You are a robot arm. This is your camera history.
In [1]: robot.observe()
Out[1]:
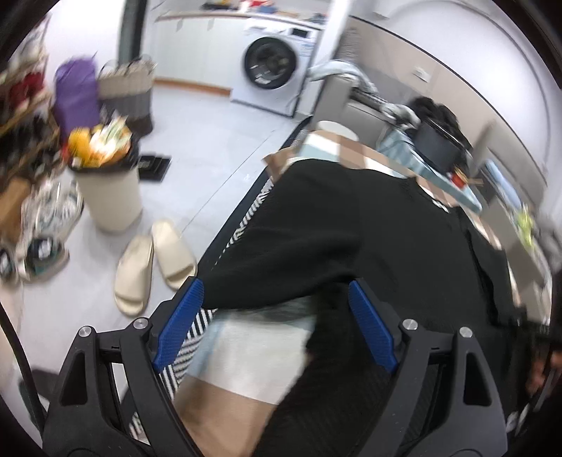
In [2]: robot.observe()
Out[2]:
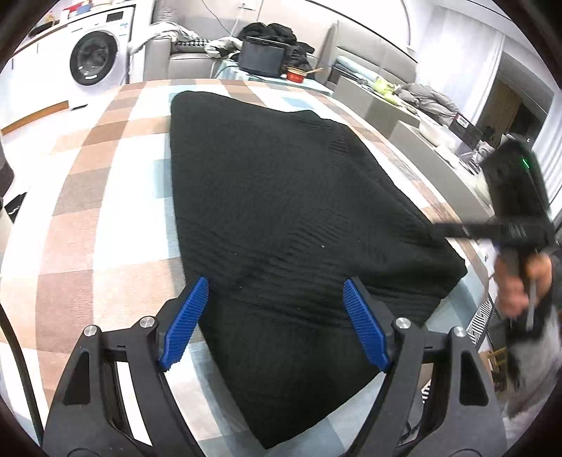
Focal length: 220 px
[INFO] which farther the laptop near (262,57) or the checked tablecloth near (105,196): The laptop.
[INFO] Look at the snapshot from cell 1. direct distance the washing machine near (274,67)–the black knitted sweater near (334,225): 203.7 cm.
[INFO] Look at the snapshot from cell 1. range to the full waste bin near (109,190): 62.2 cm.
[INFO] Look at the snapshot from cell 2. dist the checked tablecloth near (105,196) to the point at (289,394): 24.1 cm.
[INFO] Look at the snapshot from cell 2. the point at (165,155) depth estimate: 24.1 cm.
